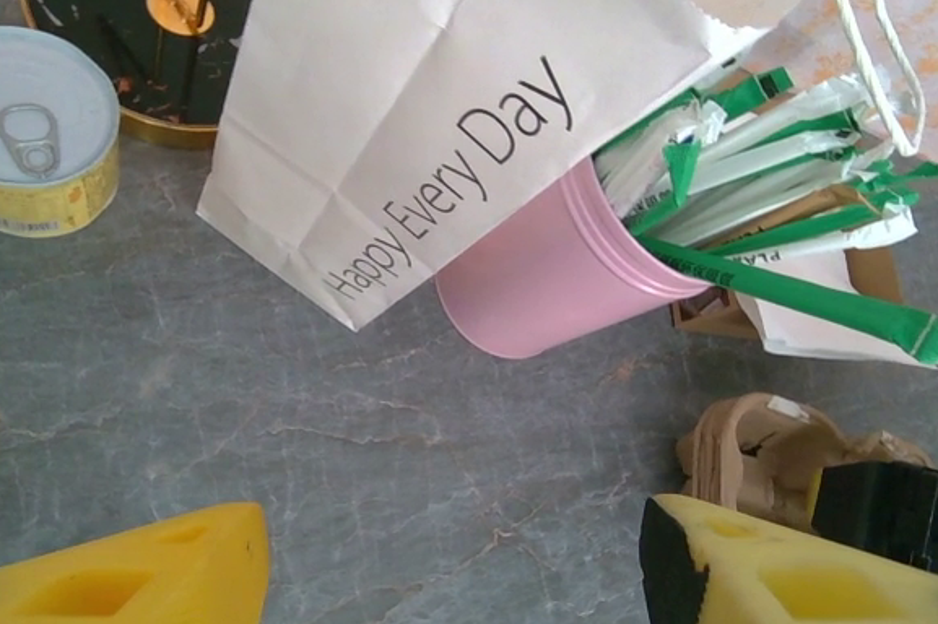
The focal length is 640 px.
To extend this photo's scene beyond the pink cup, continuing away from the gripper, should I add canvas on the left or right edge? -> right
Should a stitched panorama frame go on the left or right edge to reveal more space on the side of the gripper opposite the pink cup? -> left
